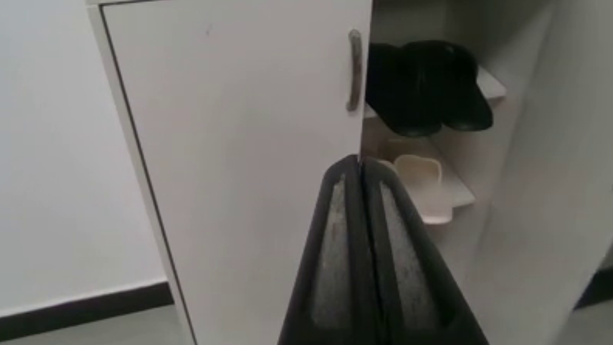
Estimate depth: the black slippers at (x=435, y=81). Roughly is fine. About 27 in.
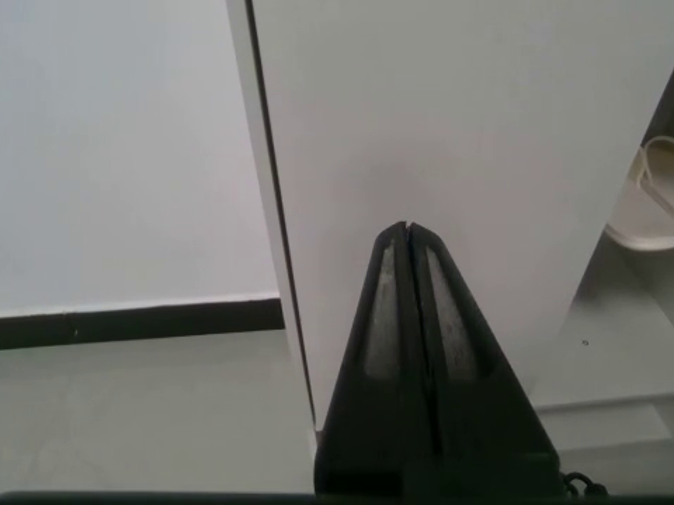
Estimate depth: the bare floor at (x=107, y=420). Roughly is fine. About 27 in.
